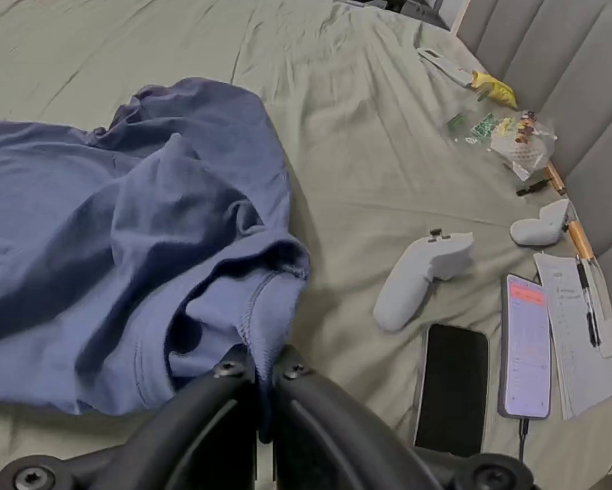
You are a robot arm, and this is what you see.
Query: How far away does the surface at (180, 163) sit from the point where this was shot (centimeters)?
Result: around 24.2 centimeters
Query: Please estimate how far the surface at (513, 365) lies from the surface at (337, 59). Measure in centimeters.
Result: around 54.6 centimeters
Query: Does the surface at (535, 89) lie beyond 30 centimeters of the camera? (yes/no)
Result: yes
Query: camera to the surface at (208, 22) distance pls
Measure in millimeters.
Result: around 526 millimeters
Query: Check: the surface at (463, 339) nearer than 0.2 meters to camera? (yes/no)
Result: no
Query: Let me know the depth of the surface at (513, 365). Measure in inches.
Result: around 11.2 inches
